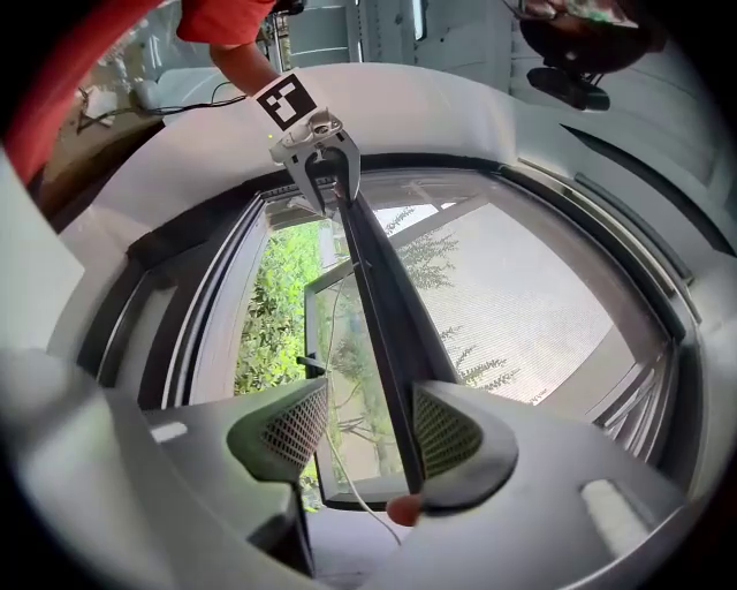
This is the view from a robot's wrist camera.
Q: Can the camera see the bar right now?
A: Yes.
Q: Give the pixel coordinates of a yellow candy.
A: Can't see any yellow candy.
